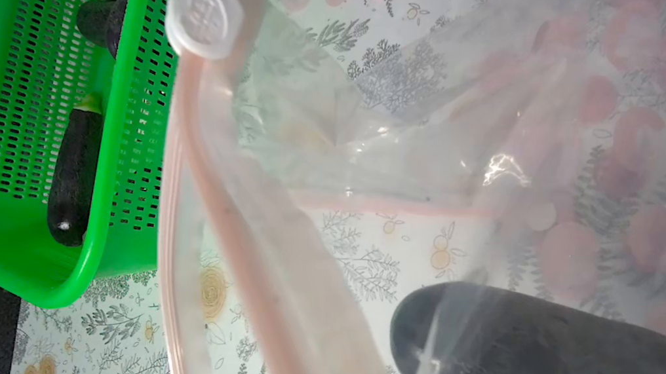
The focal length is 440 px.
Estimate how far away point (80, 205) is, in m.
0.45
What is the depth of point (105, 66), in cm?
49.8
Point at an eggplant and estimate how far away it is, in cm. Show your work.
Position in the image: (82, 136)
Opposite edges: (62, 244), (87, 96)
Size in the image = √((87 − 62)² + (244 − 96)²) = 150 px
Real size ≈ 15.5 cm
Distance = focal length × real size ÷ size in the image = 440 × 15.5 ÷ 150 = 45.5 cm
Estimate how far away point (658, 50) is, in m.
0.23
